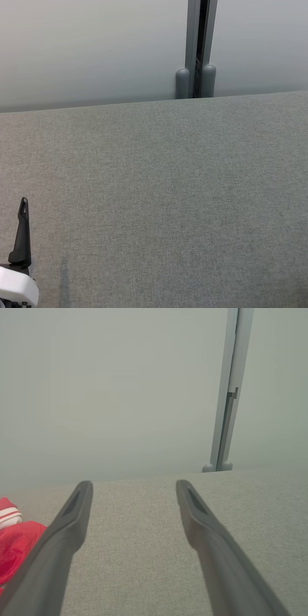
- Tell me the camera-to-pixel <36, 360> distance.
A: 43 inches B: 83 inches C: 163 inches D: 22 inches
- D: 22 inches
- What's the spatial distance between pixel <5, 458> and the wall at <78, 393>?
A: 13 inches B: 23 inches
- A: 13 inches
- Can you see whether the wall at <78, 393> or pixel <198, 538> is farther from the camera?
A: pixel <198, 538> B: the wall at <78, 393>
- B: the wall at <78, 393>
